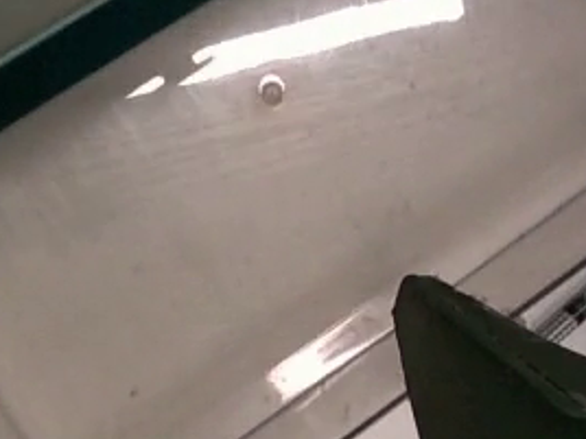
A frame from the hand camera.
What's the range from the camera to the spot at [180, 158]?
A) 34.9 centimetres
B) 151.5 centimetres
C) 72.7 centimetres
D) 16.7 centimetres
A
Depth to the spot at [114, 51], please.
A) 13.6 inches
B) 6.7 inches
A
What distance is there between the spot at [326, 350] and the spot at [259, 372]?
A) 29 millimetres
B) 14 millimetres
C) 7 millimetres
A
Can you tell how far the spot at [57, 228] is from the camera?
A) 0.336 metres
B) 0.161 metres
A
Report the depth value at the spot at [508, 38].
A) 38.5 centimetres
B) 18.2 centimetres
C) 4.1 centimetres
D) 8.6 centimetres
A
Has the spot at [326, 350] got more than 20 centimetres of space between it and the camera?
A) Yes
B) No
A
